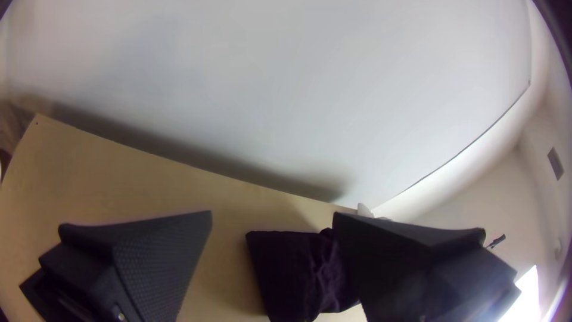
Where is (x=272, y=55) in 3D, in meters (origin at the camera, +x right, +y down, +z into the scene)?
(0.002, -0.217, 0.369)

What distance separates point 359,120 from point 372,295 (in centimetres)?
55.0

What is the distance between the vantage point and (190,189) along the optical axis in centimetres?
40.9

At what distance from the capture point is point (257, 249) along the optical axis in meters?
0.390

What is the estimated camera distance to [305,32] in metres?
0.331

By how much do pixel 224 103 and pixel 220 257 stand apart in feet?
1.099

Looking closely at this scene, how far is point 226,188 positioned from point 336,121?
0.341 m

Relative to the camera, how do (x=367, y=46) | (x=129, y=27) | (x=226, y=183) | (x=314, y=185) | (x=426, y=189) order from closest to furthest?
1. (x=129, y=27)
2. (x=367, y=46)
3. (x=226, y=183)
4. (x=314, y=185)
5. (x=426, y=189)

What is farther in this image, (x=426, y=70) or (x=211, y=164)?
(x=211, y=164)

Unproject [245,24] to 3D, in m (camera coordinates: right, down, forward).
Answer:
(-0.047, -0.256, 0.309)

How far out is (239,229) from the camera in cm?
42.6

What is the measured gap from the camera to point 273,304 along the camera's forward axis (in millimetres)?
330

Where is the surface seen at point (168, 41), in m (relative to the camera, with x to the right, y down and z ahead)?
(-0.199, -0.238, 0.307)

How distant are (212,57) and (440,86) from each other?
0.627 meters

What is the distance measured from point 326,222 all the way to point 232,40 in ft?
1.820

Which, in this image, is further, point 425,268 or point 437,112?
point 437,112

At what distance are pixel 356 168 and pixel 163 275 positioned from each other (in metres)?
0.777

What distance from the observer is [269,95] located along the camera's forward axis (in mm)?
451

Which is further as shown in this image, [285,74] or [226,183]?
[226,183]

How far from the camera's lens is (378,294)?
6.1cm

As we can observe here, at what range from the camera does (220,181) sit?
46.6cm

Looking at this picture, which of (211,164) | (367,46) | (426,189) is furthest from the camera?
(426,189)

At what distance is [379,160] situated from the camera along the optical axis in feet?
2.339
